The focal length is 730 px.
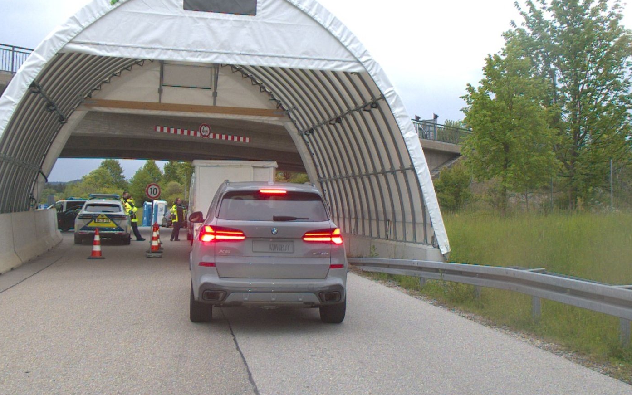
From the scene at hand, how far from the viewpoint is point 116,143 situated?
41.4 meters

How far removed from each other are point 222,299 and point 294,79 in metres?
14.8

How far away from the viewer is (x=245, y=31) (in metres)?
16.1

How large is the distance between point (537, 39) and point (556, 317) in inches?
969

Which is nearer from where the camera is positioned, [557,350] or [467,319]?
[557,350]

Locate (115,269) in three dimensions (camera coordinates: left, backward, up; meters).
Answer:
(4.38, -15.97, -1.51)

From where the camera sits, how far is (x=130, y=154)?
47.4 m

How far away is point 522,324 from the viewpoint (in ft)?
32.1

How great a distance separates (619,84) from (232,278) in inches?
1179

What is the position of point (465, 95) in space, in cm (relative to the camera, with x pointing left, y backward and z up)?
(-573, -2815, 372)

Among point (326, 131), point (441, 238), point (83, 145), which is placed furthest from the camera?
point (83, 145)

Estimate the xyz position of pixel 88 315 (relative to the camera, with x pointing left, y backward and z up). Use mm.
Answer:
(2997, -9576, -1484)

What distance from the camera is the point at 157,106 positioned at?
25.3 m

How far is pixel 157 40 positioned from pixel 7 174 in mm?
6168

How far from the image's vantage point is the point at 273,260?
8510 millimetres

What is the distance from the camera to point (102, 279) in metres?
13.9

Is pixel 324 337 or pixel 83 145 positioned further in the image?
pixel 83 145

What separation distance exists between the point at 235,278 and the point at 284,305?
70cm

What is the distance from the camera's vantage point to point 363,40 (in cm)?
1688

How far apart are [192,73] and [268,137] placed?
16.3m

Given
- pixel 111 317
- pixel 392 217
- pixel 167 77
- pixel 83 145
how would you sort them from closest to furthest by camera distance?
pixel 111 317 < pixel 392 217 < pixel 167 77 < pixel 83 145

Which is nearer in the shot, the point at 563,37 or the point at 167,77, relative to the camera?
the point at 167,77

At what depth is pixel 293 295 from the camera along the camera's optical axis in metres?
8.44
